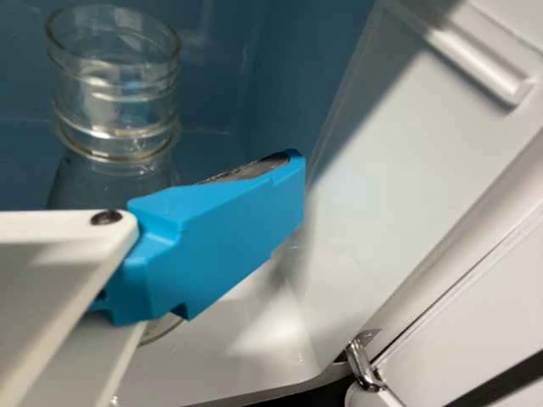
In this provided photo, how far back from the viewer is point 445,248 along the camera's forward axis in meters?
0.13

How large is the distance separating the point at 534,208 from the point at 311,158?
0.311ft

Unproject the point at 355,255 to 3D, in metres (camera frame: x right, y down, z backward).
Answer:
(0.038, 0.023, -0.162)

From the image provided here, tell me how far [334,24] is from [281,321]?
154 millimetres

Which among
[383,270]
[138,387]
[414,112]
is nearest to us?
[414,112]

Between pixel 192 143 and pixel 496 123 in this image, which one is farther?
pixel 192 143

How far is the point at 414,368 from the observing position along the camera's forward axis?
166mm

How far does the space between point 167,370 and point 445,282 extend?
0.437ft

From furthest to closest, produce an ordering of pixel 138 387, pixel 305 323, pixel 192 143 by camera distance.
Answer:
1. pixel 192 143
2. pixel 305 323
3. pixel 138 387

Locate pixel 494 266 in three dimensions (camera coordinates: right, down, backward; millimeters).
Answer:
(77, 21, -127)

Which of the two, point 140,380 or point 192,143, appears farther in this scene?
point 192,143

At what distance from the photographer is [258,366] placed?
0.19m

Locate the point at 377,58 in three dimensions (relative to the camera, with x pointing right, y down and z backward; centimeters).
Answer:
(4.1, -5.5, -13.9)

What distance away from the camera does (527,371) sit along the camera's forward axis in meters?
0.13

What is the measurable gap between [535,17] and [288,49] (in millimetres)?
130

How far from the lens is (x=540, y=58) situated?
92 mm

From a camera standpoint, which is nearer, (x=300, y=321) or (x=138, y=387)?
(x=138, y=387)

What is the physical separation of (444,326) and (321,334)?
0.06 meters

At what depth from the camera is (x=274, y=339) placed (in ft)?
0.67

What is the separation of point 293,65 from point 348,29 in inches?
1.90

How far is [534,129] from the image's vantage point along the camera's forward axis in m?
0.10

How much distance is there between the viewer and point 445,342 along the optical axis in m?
0.15

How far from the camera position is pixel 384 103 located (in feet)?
0.45
